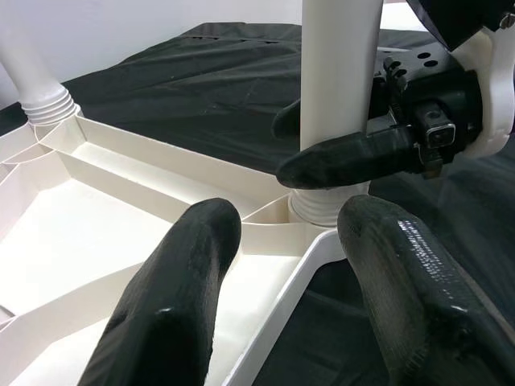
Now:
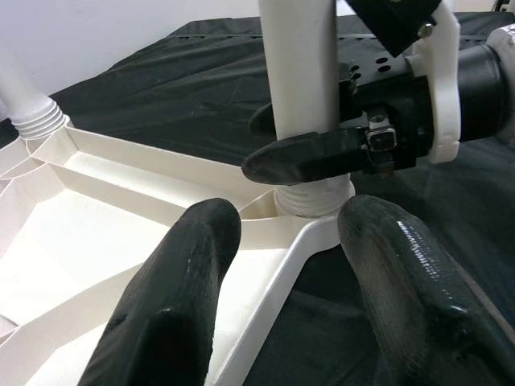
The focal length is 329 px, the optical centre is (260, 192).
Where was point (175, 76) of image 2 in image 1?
[187, 74]
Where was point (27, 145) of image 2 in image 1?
[36, 131]
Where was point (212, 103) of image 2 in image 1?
[225, 102]
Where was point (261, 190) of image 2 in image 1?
[275, 190]
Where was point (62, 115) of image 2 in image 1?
[73, 104]
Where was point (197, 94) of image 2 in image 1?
[210, 93]
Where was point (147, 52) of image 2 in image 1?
[160, 49]
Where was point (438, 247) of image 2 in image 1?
on the gripper
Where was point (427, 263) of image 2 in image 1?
on the gripper
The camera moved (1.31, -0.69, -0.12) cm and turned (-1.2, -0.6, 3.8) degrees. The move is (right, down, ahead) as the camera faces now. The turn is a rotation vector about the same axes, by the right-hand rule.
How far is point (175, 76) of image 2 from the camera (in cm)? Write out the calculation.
Match in image 1: (187, 74)
Lens distortion: small
With the camera's turn undone = (187, 74) rotated by (1.2, 0.6, -3.8) degrees = (182, 71)
Parallax in x = 182 - 175 = 7 px, too small to triangulate
Depth by eye ~ 51.4 cm
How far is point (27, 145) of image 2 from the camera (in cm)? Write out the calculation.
Match in image 1: (36, 131)
Lens distortion: small
With the camera's turn undone = (36, 131) rotated by (1.2, 0.6, -3.8) degrees = (36, 139)
Parallax in x = 36 - 27 = 9 px, too small to triangulate
Depth by eye ~ 36.5 cm
